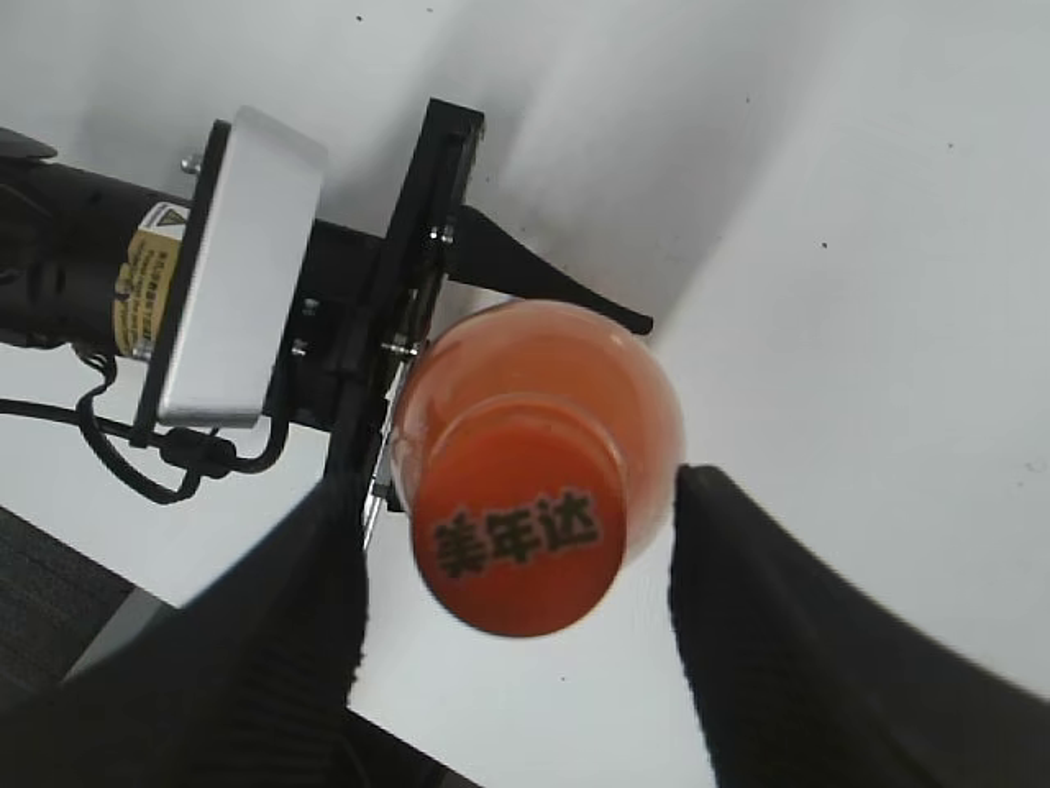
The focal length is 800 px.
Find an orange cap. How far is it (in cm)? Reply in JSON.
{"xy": [519, 521], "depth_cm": 9.9}
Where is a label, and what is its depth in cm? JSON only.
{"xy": [143, 279], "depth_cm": 23.9}
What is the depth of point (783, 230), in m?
0.33
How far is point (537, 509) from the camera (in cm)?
9.9
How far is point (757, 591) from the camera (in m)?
0.09
